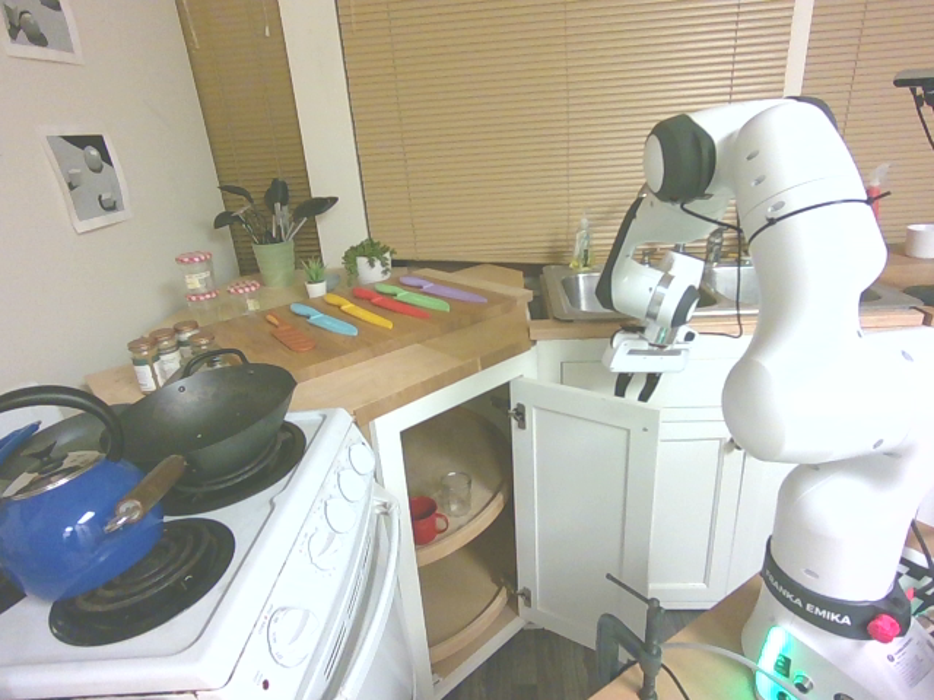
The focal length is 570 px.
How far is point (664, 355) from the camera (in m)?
1.177
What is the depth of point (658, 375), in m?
1.210
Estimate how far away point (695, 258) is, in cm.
105.8
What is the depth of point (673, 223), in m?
0.845
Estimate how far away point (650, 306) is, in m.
1.021
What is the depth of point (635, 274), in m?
1.031
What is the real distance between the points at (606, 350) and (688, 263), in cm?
22.9
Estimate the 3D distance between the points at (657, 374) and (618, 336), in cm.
14.9
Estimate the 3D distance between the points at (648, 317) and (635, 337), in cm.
10.3
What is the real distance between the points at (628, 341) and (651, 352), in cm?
7.2
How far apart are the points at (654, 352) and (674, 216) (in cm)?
39.8
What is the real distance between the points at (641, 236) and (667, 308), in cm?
15.9
